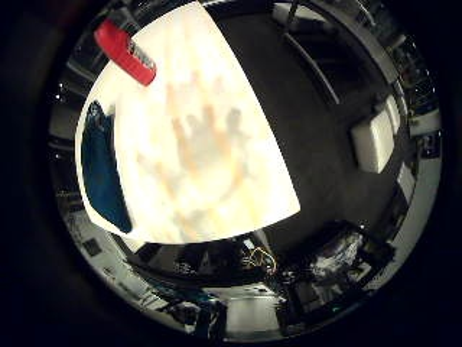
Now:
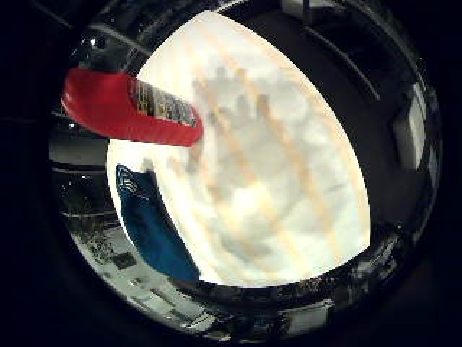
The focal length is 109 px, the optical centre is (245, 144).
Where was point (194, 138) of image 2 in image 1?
[147, 77]
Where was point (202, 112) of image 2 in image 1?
[159, 65]
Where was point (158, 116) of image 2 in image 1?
[133, 55]
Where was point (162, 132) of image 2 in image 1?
[132, 64]
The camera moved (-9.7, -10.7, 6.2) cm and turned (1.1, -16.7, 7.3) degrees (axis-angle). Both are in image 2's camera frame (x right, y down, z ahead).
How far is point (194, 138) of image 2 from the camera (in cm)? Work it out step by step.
In image 1: (147, 77)
Lens distortion: too large to triangulate
Depth ≈ 15.4 cm
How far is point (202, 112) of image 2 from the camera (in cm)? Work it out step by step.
In image 1: (159, 65)
Lens distortion: too large to triangulate
Depth ≈ 17.6 cm
